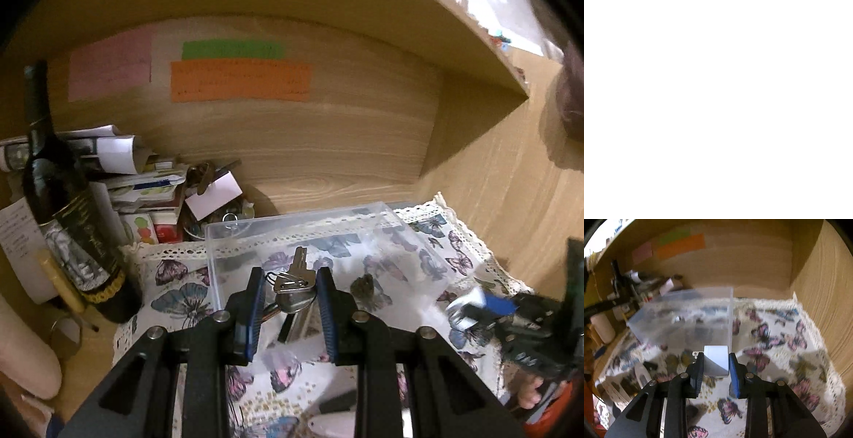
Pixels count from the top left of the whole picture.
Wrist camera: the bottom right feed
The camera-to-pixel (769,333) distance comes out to 0.220 metres.
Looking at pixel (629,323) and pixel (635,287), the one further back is pixel (635,287).
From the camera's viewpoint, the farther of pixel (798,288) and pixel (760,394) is pixel (798,288).
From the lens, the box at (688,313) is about 0.322 metres away.
